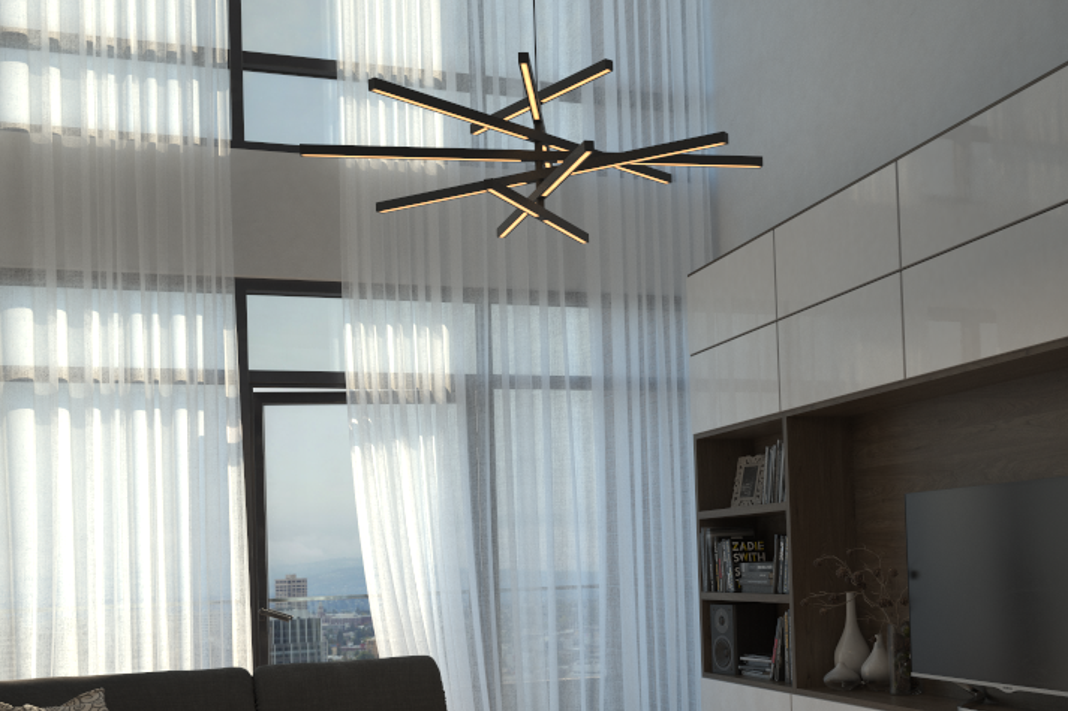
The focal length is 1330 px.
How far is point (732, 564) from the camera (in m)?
6.367
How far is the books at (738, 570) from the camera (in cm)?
623.0
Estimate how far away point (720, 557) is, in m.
6.416
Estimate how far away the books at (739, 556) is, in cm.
629.2
